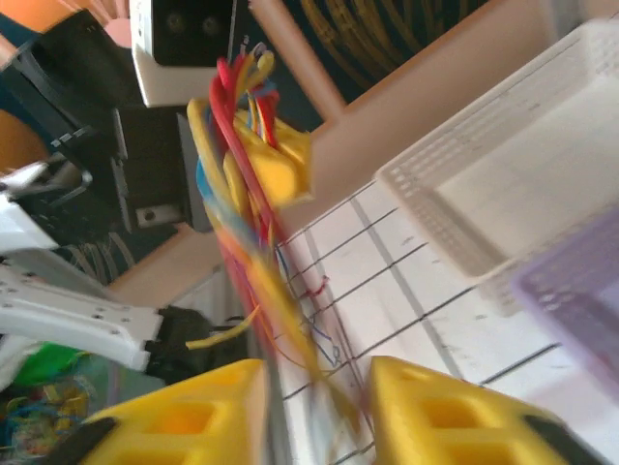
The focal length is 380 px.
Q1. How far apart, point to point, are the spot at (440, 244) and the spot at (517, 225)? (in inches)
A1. 5.0 in.

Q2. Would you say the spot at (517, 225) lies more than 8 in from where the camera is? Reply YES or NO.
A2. YES.

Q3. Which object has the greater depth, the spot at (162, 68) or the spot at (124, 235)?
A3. The spot at (124, 235).

